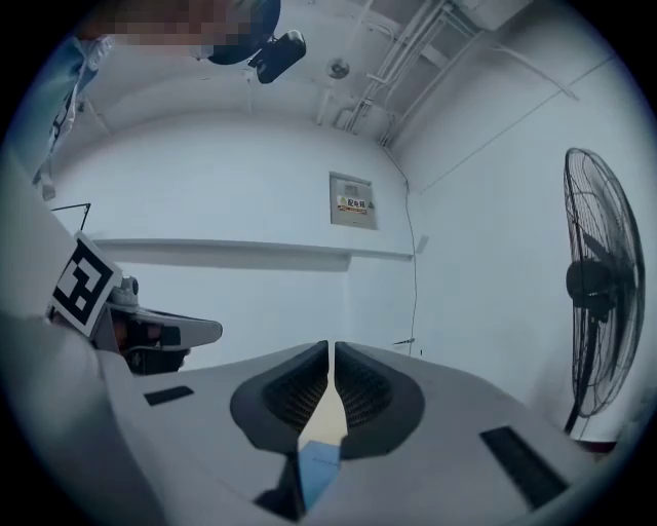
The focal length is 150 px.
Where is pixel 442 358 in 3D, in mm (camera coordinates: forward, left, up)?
(1161, -1055, -913)

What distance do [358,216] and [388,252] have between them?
44.6 centimetres

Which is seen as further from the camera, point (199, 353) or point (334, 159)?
point (334, 159)

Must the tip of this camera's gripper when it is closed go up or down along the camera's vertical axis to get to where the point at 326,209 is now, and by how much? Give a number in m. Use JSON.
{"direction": "up", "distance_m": 0.510}

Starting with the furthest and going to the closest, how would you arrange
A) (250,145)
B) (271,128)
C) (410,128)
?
(410,128), (271,128), (250,145)

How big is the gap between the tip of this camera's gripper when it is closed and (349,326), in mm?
1298

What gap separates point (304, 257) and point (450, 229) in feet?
4.511

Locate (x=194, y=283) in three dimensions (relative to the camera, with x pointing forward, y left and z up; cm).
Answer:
(92.7, 102.1, -15.3)

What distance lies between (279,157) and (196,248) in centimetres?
106.9

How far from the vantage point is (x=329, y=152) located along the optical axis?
149.1cm

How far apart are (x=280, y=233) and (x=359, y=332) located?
1.019 meters

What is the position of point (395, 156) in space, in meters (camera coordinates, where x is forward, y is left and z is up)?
(1.922, -0.923, 1.541)

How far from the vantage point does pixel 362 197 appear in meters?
1.530

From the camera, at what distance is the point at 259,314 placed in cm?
105.8

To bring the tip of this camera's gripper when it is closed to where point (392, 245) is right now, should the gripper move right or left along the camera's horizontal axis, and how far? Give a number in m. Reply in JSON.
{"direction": "right", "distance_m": 0.595}

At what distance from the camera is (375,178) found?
1.634m

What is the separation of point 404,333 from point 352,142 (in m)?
2.298

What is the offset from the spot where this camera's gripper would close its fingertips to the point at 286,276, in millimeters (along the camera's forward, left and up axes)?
(1091, 352, -62)

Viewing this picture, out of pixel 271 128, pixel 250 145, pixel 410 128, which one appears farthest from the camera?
pixel 410 128

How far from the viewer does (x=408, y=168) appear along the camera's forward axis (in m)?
1.753

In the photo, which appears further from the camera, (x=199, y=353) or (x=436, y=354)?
(x=436, y=354)

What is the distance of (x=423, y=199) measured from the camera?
1550mm

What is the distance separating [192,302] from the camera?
0.892 metres

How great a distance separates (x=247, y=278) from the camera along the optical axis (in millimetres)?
1085

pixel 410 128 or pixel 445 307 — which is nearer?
pixel 445 307

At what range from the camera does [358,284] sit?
1.305 metres

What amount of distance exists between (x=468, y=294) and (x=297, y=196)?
5.440 feet
